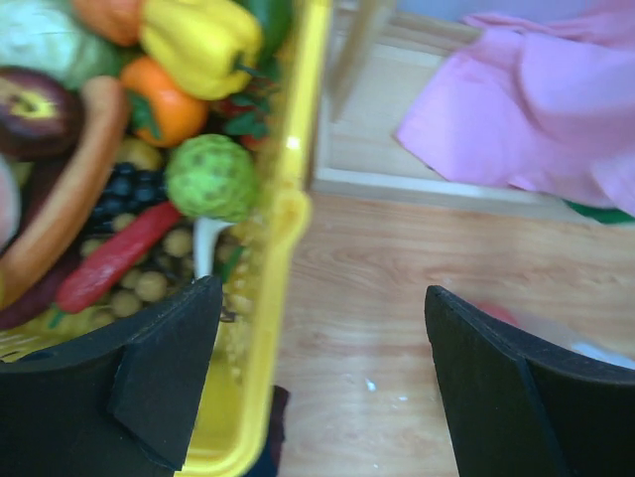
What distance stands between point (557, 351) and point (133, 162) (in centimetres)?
38.4

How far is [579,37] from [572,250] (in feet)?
0.956

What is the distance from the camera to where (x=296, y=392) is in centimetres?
42.9

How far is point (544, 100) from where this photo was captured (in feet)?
1.647

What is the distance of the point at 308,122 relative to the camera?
0.774 ft

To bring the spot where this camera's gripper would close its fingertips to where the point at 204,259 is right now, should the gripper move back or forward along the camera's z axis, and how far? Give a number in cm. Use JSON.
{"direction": "forward", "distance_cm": 20.8}

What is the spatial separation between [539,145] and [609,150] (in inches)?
4.53

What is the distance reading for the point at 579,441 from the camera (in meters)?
0.060

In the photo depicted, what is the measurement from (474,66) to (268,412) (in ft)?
1.675

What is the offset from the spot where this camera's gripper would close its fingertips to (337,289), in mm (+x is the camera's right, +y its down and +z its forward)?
(18, 38, 311)

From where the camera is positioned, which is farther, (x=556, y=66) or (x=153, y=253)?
(x=556, y=66)

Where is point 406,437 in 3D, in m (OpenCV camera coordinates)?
(0.095, 0.225, 0.444)

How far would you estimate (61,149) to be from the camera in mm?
312

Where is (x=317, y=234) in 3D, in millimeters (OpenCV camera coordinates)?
(-7, -10, 467)

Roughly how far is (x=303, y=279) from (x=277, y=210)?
0.249m

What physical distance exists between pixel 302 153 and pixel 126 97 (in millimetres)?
211

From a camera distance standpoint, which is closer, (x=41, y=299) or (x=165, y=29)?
(x=165, y=29)

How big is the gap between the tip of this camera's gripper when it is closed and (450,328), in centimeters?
5.1

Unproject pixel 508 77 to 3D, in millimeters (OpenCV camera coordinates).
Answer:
(259, -231, 538)

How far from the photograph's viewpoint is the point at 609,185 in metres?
0.328

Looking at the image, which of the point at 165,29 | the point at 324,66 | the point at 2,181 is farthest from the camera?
the point at 324,66

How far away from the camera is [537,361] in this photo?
77 mm

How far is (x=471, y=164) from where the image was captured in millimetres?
518

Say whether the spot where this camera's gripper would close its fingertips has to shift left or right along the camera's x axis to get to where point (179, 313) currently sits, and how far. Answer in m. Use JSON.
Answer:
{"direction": "left", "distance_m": 0.040}

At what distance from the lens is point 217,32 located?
28.6 cm

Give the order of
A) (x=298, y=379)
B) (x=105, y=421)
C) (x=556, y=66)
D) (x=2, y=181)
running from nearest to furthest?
(x=105, y=421), (x=2, y=181), (x=298, y=379), (x=556, y=66)

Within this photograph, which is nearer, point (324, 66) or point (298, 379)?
point (298, 379)
